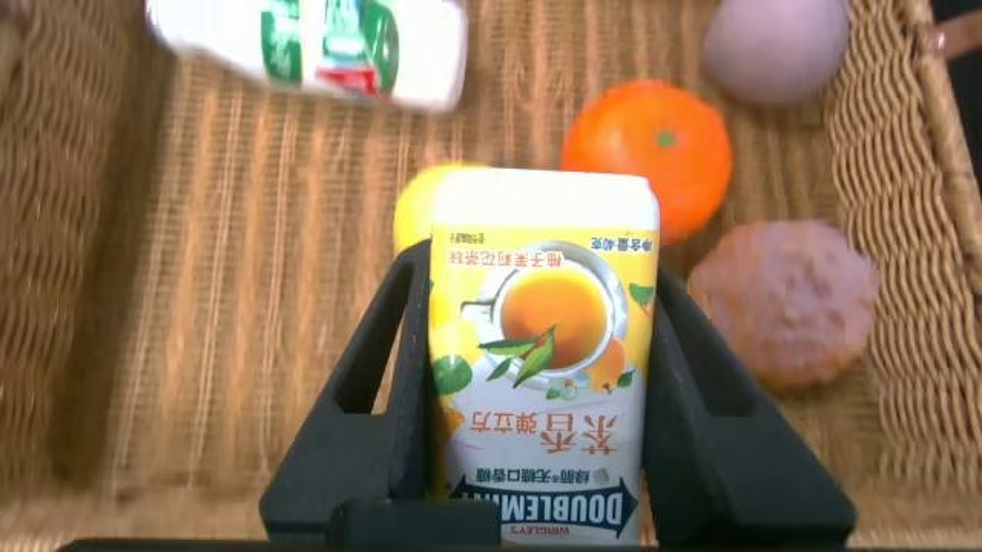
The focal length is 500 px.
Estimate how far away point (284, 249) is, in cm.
24.5
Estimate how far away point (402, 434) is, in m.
0.086
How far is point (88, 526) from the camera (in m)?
0.172
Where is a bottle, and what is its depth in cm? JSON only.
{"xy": [376, 51], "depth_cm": 21.9}
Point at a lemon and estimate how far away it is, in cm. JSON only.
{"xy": [418, 200], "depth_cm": 19.8}
